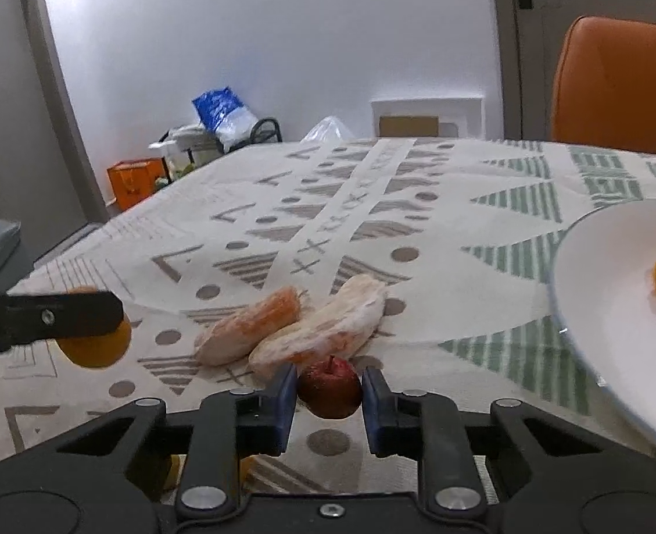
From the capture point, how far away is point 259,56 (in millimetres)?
1787

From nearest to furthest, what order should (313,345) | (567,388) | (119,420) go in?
(119,420) → (567,388) → (313,345)

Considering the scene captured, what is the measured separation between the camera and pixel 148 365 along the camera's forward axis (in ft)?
0.773

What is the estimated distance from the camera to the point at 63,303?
139 millimetres

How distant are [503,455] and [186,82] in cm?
230.3

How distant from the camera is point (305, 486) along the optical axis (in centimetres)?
15.6

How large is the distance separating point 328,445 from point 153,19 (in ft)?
7.736

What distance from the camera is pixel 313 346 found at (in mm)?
201

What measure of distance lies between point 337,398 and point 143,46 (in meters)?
2.449

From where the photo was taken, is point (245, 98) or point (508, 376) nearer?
point (508, 376)

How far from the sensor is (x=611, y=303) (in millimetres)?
193

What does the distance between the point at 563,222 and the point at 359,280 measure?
0.529 feet

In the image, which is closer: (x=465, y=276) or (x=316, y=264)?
(x=465, y=276)

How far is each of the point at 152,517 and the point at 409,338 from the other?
182 millimetres

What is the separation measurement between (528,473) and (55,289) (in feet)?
1.288

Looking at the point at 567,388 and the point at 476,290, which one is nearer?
the point at 567,388

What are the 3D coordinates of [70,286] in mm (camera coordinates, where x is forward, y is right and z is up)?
(335, -228, -17)

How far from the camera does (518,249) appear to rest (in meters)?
0.264

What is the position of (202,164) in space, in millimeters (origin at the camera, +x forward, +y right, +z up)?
(2106, -638, 522)

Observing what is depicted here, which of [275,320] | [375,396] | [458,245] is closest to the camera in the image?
[375,396]

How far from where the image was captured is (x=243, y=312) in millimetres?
232

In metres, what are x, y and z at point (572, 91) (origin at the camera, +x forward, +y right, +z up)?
(0.529, 0.360, 0.259)

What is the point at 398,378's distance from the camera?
196 mm
